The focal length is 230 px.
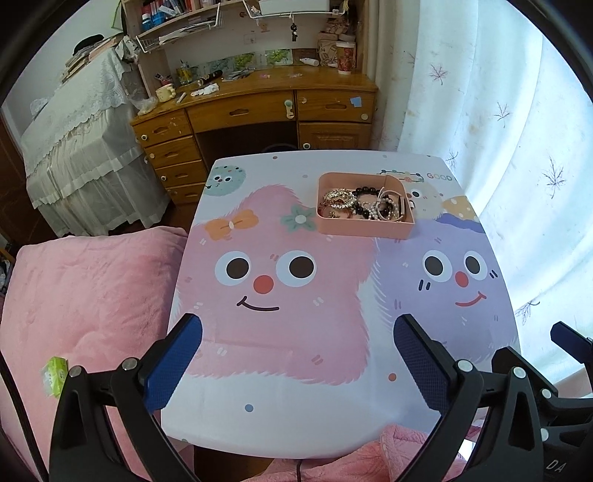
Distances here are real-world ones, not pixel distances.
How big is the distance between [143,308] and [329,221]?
540mm

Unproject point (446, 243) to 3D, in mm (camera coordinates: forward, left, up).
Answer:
(390, -307, 17)

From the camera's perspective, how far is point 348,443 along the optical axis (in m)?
0.231

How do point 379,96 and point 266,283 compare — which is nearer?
point 266,283

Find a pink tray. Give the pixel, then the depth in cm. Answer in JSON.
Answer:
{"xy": [363, 228], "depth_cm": 39.1}

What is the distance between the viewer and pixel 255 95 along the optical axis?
0.772m

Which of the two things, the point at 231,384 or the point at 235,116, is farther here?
the point at 235,116

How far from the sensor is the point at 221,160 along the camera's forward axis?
576mm

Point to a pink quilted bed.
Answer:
(85, 296)

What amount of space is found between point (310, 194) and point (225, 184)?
208 mm

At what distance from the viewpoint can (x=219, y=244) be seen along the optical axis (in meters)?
0.425

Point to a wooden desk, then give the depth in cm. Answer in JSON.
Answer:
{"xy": [259, 108], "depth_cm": 82.7}

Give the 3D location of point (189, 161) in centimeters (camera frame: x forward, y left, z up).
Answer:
(104.8, 55.9, 47.8)

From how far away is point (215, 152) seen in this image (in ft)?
3.753

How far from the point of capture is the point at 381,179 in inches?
17.34

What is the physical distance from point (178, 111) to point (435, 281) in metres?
1.139

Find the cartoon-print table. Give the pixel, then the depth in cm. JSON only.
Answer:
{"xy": [281, 333], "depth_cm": 32.9}

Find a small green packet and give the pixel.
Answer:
(54, 375)

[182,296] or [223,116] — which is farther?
[223,116]

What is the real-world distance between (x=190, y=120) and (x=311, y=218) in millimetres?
853

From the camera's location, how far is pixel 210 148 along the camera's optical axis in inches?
42.41

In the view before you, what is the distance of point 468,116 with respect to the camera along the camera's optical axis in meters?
0.352
